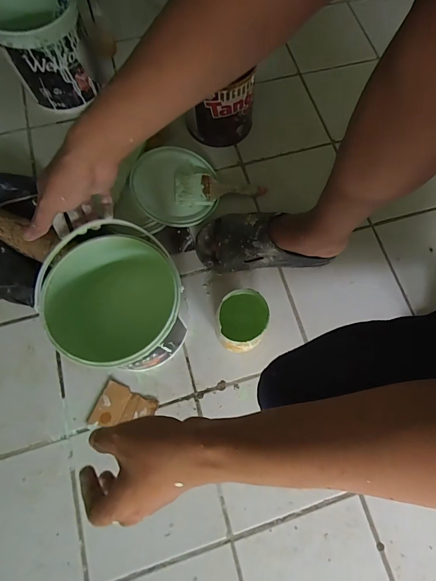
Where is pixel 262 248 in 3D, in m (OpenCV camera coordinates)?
(0.081, -0.076, 0.584)

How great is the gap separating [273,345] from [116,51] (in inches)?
30.67

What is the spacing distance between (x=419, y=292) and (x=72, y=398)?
2.179ft

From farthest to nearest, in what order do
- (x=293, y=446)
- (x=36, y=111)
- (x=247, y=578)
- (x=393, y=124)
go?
(x=36, y=111) > (x=247, y=578) > (x=393, y=124) > (x=293, y=446)

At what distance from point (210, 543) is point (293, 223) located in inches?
20.62

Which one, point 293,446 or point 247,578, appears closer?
point 293,446

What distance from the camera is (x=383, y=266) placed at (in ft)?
2.10

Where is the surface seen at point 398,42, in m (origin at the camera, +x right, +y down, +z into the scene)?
(0.144, -0.197, 0.246)

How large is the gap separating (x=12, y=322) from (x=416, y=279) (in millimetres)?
767

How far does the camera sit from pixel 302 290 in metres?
0.65

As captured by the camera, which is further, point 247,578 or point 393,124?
point 247,578

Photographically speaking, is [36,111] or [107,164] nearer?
[107,164]

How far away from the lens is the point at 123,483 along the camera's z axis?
273 millimetres

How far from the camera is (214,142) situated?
28.59 inches

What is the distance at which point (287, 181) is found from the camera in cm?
70.6

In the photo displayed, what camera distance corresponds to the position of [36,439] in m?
0.58

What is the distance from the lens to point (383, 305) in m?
0.63

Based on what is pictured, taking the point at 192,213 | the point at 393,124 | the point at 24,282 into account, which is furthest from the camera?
the point at 192,213

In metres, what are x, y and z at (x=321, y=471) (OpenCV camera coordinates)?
(0.073, 0.126, 0.238)

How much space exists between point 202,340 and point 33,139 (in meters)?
0.58

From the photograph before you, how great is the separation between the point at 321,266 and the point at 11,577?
693 millimetres

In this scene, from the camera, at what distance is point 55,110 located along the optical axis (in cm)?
75.0

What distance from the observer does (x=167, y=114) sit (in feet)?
1.08
